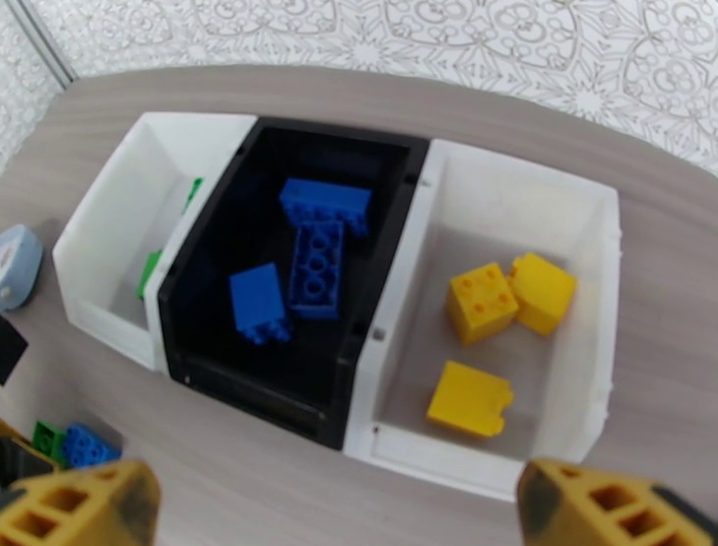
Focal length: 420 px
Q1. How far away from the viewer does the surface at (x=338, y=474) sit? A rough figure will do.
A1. 23 cm

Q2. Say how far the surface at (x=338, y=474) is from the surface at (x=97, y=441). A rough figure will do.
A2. 18 cm

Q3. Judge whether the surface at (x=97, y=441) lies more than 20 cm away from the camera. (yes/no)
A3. yes

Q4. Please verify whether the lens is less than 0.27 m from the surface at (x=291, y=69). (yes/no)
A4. no

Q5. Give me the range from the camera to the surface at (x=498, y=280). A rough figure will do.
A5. 23 cm

